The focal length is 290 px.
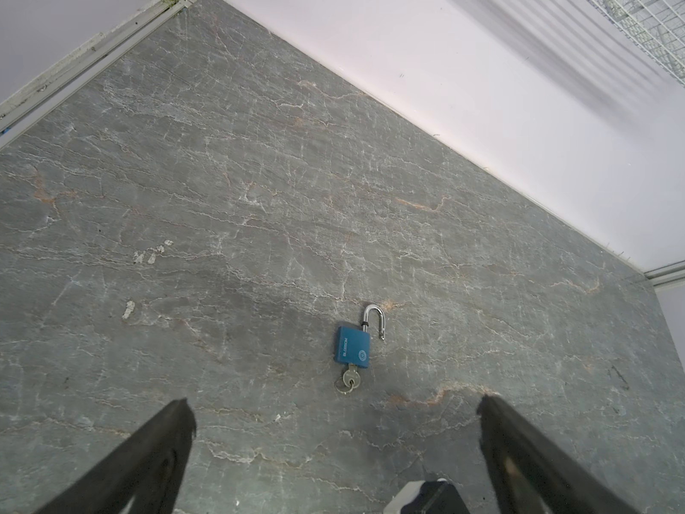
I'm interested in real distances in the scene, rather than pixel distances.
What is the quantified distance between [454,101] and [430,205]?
212 millimetres

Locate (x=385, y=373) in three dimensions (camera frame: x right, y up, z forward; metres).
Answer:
(0.048, -0.122, 0.331)

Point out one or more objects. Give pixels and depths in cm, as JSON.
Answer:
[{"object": "blue padlock", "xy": [353, 348], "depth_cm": 31.1}]

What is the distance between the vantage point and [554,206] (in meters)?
0.654

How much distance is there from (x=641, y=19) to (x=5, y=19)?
755 millimetres

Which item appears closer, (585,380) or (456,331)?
(456,331)

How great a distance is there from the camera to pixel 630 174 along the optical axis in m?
0.586

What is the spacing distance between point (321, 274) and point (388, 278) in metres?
0.095

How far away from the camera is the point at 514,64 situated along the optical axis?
1.598ft

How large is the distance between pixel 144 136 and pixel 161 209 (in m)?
0.092

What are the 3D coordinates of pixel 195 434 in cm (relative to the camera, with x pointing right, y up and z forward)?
(-12.4, -14.0, 24.0)

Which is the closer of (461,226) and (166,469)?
(166,469)

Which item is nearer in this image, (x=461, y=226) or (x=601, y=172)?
(x=461, y=226)

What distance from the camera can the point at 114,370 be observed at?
0.228 metres

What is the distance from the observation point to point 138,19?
1.238ft

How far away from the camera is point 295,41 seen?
505 mm

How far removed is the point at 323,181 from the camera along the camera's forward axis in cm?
40.4

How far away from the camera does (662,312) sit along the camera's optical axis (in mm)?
689
